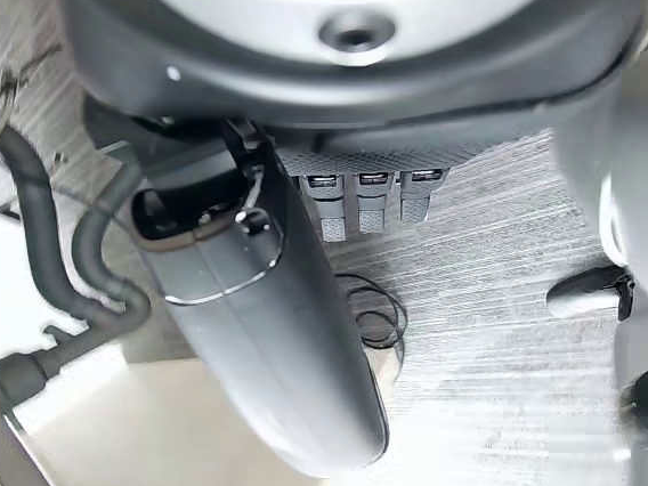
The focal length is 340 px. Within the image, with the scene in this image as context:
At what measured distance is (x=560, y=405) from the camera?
624 mm

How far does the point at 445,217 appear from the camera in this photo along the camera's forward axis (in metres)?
0.598

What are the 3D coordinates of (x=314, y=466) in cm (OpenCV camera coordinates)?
(-0.2, 5.6, 8.3)

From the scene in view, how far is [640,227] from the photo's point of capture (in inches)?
4.97

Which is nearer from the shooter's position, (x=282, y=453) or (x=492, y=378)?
(x=282, y=453)

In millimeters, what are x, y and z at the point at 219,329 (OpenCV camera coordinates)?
(-20, 16, 64)

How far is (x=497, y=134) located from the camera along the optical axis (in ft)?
0.209

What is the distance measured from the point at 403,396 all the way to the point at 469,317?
26.4cm

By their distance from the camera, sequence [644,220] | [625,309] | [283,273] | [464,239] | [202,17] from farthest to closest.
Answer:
1. [464,239]
2. [625,309]
3. [644,220]
4. [283,273]
5. [202,17]

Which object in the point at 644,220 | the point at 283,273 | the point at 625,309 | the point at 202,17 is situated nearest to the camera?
the point at 202,17

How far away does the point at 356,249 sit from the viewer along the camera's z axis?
2.257ft

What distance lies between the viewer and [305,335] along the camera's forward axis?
2.68 inches

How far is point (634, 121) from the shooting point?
0.127 m

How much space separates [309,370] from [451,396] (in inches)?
30.11

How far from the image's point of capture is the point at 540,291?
22.49 inches

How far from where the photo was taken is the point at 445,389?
0.717 m

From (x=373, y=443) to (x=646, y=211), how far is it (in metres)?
0.127

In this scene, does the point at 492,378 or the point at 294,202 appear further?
the point at 492,378

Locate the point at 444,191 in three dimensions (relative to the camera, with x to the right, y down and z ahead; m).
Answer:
(0.203, -0.087, 0.584)

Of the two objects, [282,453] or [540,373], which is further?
[540,373]

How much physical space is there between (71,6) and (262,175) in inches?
1.23

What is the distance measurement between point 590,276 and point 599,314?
7.4 centimetres

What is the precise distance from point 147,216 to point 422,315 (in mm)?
676
